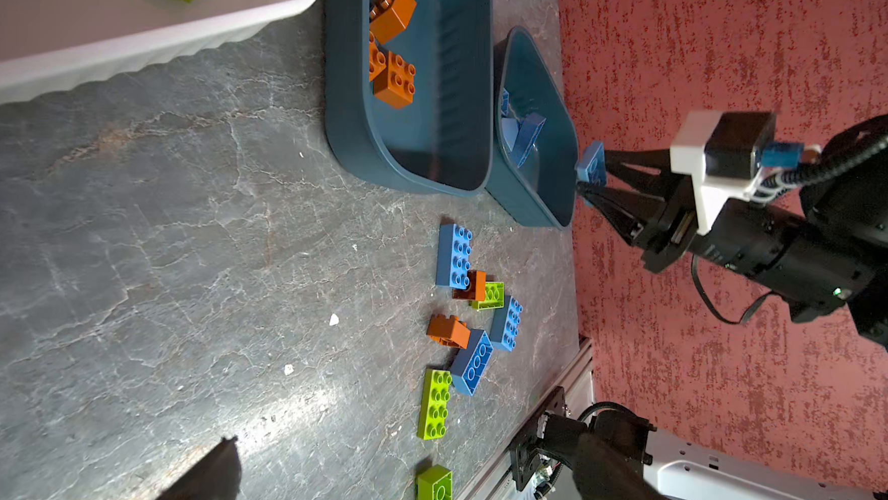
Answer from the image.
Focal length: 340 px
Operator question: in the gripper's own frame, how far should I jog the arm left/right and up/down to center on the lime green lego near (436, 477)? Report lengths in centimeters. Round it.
Right by 3 centimeters; down by 24 centimeters.
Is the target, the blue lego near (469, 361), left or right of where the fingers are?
Right.
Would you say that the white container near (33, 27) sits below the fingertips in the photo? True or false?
False.
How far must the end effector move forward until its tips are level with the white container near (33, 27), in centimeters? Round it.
12 centimeters.
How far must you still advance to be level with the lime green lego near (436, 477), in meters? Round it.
0.15 meters.
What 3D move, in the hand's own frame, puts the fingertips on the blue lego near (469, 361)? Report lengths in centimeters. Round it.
Shift 7 centimeters right, 17 centimeters down and 23 centimeters forward.
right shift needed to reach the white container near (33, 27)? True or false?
False.
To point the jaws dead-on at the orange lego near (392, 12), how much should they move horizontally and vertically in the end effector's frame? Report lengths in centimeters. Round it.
Left by 1 centimeter; up by 13 centimeters.
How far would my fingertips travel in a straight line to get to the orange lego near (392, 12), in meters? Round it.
0.31 meters.
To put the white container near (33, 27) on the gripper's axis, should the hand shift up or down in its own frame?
Up.
